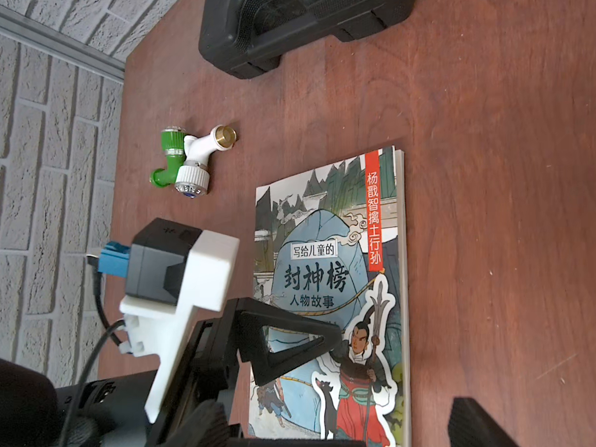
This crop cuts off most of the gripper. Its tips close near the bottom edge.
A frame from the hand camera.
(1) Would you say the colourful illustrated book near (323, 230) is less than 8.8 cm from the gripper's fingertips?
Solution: No
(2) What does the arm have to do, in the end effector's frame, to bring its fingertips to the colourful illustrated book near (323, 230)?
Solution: Left by 1.9 cm, down by 4.0 cm and forward by 20.1 cm
